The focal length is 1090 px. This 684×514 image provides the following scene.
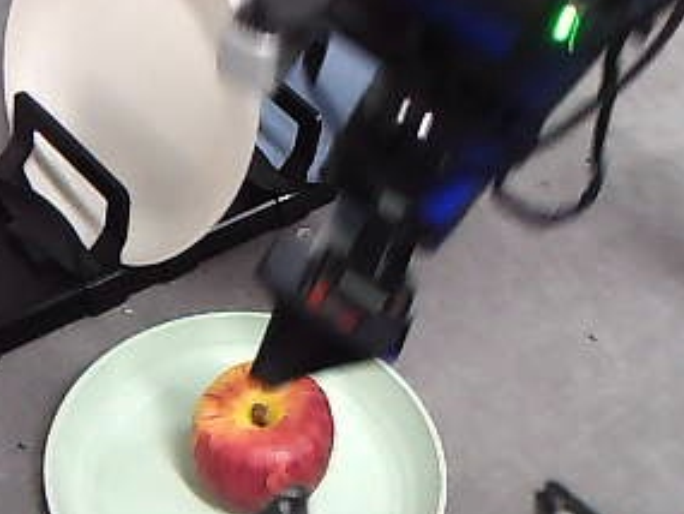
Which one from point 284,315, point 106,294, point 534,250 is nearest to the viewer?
point 284,315

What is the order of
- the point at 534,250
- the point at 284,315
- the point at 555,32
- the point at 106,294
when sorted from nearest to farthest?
the point at 555,32
the point at 284,315
the point at 106,294
the point at 534,250

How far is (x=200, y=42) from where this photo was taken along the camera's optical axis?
598mm

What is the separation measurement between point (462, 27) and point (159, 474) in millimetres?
310

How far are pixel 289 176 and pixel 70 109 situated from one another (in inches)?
5.31

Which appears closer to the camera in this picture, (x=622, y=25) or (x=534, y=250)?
(x=622, y=25)

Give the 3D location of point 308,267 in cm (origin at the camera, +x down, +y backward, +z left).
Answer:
(0.4, -42.8, 1.3)

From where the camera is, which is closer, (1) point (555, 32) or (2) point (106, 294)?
(1) point (555, 32)

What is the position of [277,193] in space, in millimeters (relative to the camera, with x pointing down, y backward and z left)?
(-40, -689, 40)

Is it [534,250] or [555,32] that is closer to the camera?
[555,32]

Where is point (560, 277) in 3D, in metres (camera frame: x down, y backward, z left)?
(0.013, -0.716, -0.145)

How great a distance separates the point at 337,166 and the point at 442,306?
28.7 centimetres

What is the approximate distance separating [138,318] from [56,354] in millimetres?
51

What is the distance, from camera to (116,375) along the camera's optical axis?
0.585 meters

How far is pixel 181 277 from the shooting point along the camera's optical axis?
0.664 meters

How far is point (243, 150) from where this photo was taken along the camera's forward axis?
57.5cm

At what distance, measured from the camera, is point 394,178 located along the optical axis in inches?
15.61

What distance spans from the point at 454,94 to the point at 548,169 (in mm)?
437

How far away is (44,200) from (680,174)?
0.462m

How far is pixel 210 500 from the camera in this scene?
555 mm

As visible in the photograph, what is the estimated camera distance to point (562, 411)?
0.635 meters

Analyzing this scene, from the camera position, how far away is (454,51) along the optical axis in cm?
36.1

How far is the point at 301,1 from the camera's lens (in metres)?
0.370
